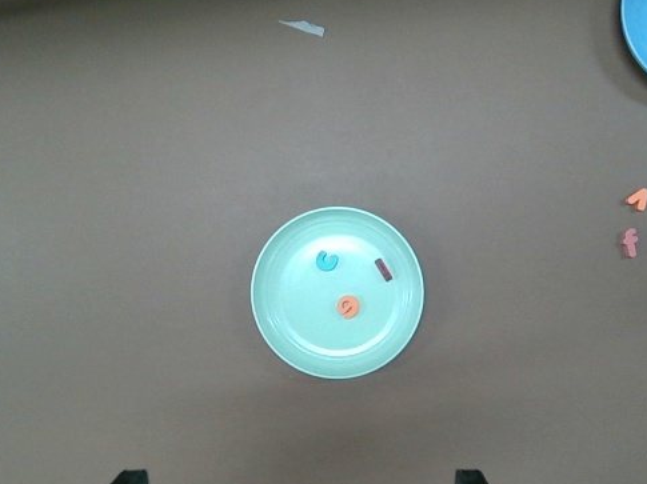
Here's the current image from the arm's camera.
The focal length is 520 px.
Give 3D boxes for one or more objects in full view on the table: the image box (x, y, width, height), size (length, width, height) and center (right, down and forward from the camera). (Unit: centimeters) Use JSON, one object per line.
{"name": "mint green plate", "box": [251, 207, 173, 172], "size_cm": [19.3, 19.2, 1.9], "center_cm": [1.6, 6.0, 60.3]}

